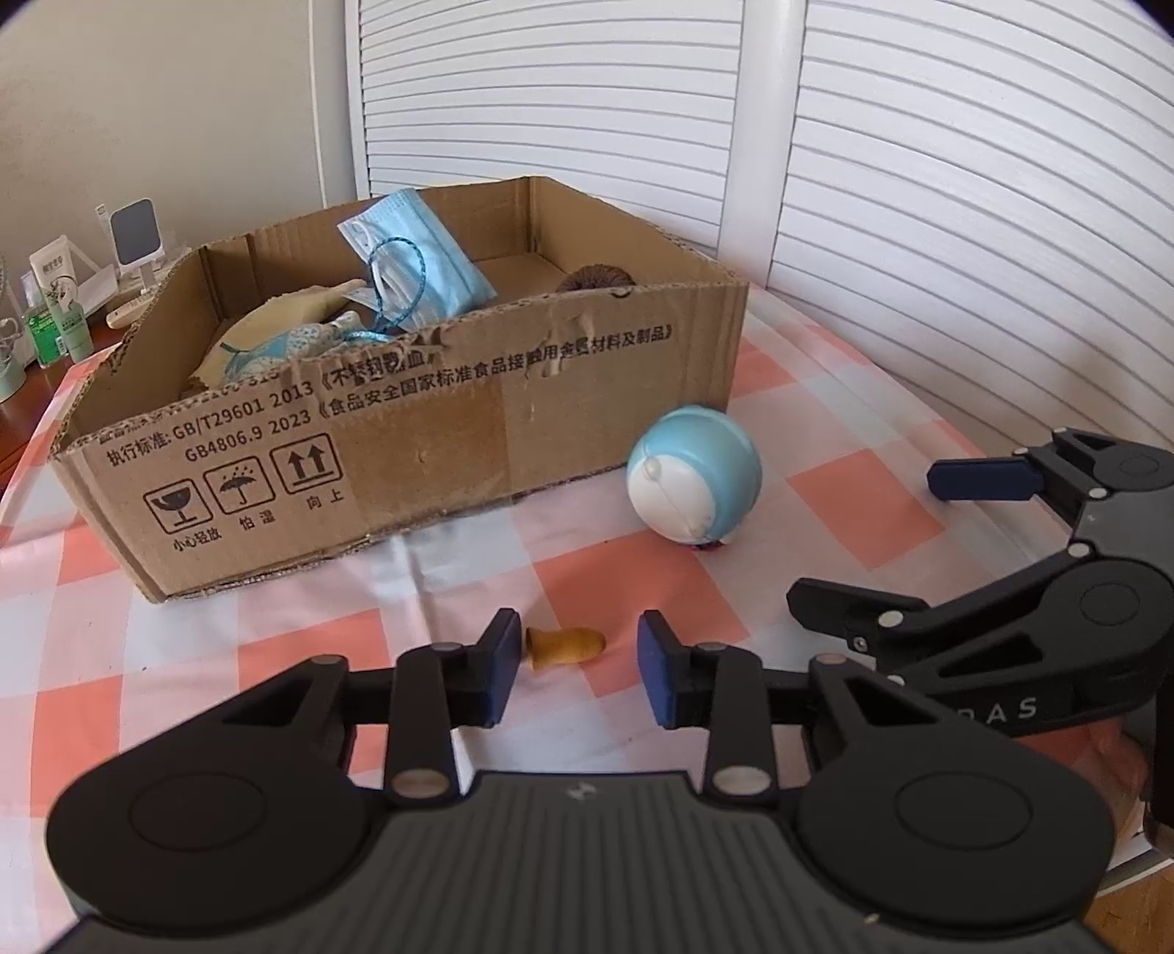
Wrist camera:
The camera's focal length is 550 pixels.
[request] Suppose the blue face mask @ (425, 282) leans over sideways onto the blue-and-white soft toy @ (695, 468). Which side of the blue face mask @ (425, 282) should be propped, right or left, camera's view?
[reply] right
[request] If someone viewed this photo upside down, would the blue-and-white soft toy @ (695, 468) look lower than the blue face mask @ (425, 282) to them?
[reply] no
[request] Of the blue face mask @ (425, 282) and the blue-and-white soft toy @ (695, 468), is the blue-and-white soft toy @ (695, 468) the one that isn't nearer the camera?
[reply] no
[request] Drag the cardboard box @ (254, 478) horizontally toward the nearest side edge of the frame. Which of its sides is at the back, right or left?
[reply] right
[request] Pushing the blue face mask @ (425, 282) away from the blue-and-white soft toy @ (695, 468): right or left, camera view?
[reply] left
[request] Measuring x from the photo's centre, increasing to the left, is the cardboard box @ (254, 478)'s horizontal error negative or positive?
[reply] positive
